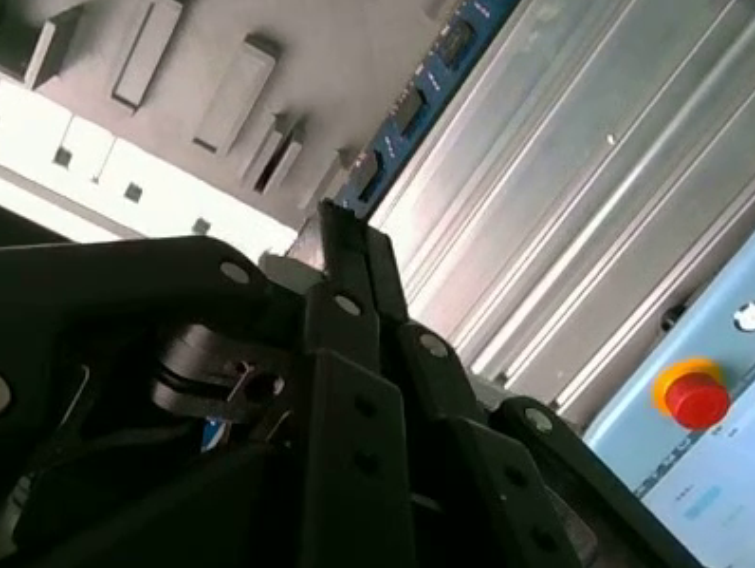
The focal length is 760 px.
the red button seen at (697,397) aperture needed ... 2.8 cm
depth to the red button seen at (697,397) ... 38.2 cm
